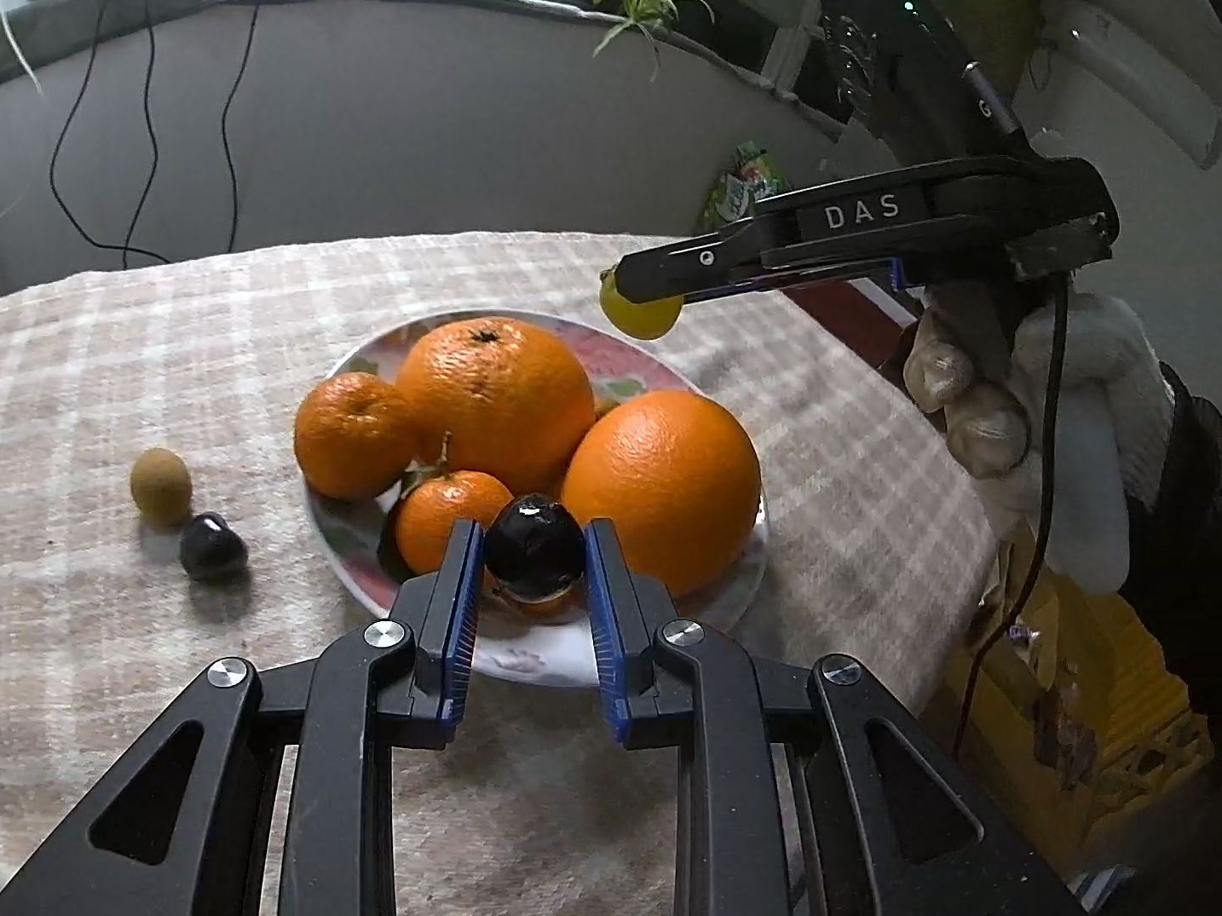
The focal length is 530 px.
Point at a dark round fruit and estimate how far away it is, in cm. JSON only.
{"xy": [532, 550], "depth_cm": 11.4}
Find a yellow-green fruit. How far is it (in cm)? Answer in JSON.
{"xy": [162, 488], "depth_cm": 15.0}
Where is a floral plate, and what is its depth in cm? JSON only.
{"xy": [550, 653], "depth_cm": 13.7}
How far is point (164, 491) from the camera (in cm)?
15.0
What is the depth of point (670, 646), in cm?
7.6
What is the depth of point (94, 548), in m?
0.14
